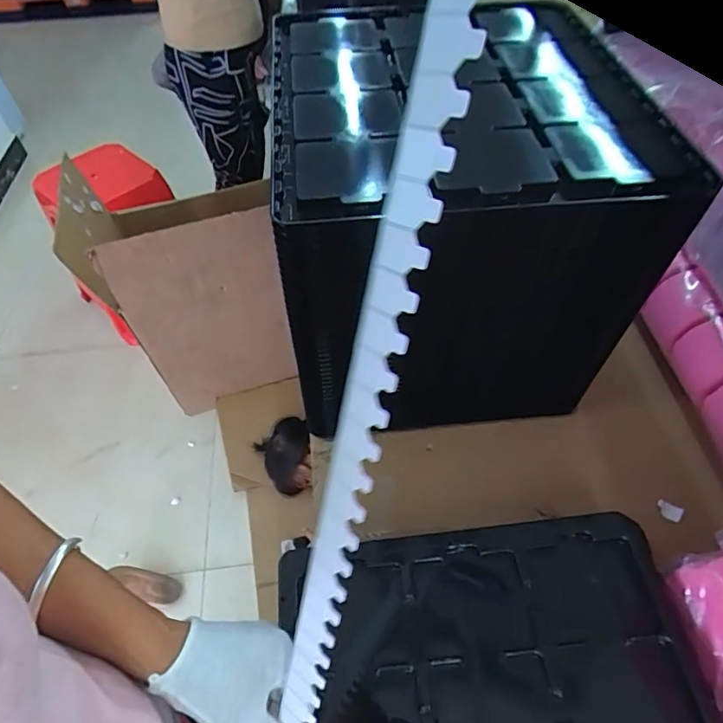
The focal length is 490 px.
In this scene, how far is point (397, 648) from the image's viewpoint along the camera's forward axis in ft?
1.37

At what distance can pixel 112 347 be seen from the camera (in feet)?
5.33

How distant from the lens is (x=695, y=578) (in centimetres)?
41.4

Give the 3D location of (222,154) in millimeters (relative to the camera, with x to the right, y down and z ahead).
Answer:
(-402, -598, 1432)

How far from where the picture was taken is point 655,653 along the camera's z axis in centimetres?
40.1

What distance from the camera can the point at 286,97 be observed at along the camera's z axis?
47.5cm

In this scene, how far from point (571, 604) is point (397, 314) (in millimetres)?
351

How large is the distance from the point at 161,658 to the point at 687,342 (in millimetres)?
633

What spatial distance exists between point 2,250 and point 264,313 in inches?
52.96

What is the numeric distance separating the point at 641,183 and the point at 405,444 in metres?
0.37

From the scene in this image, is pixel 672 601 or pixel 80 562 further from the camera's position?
pixel 672 601

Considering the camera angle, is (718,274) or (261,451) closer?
(718,274)

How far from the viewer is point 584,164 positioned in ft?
1.28

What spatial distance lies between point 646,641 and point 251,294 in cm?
104.5

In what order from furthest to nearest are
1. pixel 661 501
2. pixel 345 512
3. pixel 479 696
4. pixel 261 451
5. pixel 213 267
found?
pixel 261 451
pixel 213 267
pixel 661 501
pixel 479 696
pixel 345 512

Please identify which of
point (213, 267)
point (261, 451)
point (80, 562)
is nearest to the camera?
point (80, 562)

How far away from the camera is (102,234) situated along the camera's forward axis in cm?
119.0

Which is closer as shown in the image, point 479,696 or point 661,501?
point 479,696

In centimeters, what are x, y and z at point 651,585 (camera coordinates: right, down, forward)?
(25.4, 19.7, 43.0)

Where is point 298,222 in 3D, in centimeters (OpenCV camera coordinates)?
(-4.5, -10.0, 35.4)

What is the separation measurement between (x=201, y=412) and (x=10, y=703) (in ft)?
4.43

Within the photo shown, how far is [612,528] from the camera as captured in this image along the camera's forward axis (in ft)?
1.50

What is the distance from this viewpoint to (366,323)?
0.798 feet
